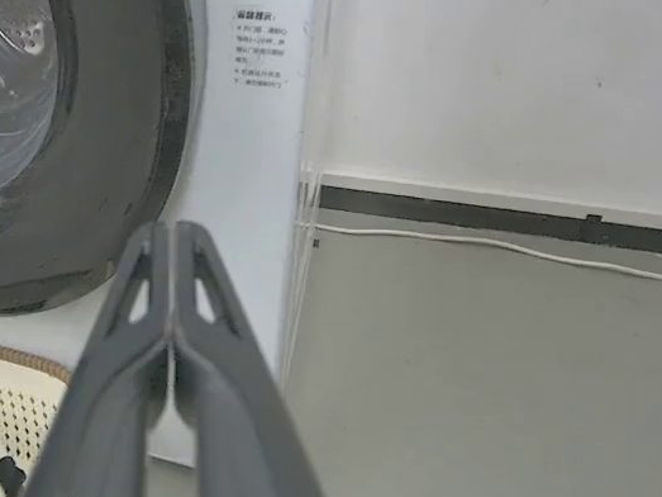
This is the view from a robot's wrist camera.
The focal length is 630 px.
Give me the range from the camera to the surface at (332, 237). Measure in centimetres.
101.1 centimetres.
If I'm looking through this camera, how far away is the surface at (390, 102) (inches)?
37.1 inches.
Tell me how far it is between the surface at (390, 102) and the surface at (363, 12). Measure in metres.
0.138 metres.
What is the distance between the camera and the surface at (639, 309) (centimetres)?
95.8 centimetres.
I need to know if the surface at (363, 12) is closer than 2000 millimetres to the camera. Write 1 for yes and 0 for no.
1
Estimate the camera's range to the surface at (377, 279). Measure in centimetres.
94.9 centimetres.
